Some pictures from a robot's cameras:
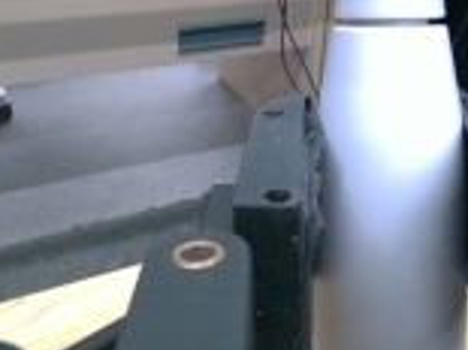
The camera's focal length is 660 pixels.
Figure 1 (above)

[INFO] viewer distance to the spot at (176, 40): 1426 mm.
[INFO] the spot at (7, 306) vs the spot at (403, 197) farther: The spot at (7, 306).
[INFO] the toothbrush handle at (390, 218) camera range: 93 mm.
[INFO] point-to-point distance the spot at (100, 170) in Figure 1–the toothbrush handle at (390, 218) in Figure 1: 1566 mm.
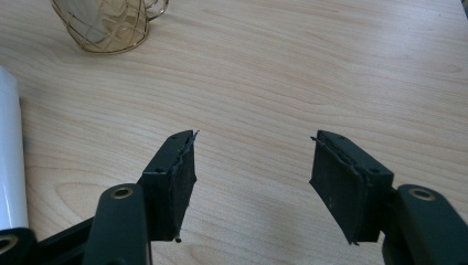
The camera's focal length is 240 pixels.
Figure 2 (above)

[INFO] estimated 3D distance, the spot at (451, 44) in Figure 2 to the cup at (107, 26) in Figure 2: 325 mm.
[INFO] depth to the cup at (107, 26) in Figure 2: 203 mm.
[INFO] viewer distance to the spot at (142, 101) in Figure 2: 186 mm.
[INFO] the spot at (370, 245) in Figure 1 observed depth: 94 mm.
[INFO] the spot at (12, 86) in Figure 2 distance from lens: 166 mm.
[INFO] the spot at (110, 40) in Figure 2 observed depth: 210 mm.
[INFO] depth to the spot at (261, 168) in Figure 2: 153 mm.
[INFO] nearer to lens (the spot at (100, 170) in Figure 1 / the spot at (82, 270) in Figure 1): The spot at (82, 270) in Figure 1.
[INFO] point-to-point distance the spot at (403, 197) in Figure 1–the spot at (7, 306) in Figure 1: 385 mm.
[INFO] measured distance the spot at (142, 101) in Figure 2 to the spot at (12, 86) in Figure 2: 85 mm.
